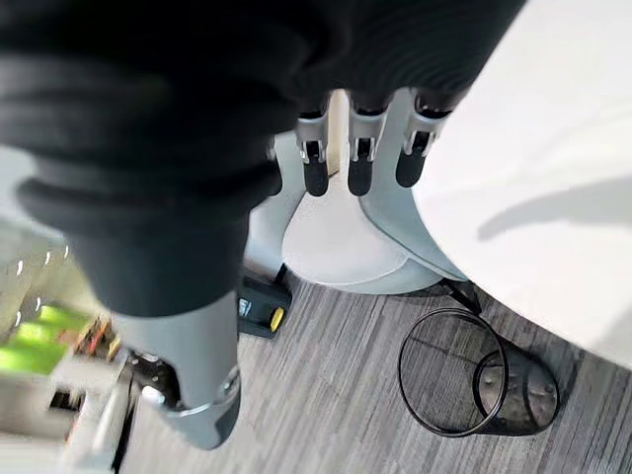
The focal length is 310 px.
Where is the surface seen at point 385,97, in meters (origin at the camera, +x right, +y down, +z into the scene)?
(0.028, -0.051, 0.103)

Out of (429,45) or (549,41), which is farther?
(549,41)

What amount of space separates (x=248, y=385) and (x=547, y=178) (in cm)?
158.5

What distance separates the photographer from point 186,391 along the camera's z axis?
92mm

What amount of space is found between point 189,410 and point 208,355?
26mm

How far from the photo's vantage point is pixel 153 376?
0.084 m

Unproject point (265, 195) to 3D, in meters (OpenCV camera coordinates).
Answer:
(-0.009, -0.013, 0.073)

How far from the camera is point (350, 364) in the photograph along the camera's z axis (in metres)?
1.034

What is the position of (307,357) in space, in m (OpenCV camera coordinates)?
(0.021, 0.425, 1.235)

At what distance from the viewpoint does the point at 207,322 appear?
0.081 m

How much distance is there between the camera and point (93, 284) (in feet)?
0.227

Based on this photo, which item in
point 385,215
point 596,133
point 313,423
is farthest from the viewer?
point 313,423

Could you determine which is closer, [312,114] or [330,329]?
[312,114]

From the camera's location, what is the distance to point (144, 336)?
7.6 cm

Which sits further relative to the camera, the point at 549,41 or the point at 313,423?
the point at 313,423

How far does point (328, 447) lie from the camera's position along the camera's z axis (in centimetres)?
97.9

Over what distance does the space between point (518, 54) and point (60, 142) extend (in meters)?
0.332

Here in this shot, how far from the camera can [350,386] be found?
1.001 metres

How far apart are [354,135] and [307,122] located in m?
0.023

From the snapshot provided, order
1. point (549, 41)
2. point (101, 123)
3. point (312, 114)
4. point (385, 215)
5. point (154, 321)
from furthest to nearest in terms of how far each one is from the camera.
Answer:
point (385, 215) → point (549, 41) → point (312, 114) → point (154, 321) → point (101, 123)

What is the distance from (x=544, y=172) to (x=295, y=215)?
2.575 ft

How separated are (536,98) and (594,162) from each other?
7.9 centimetres

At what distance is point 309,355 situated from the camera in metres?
1.225
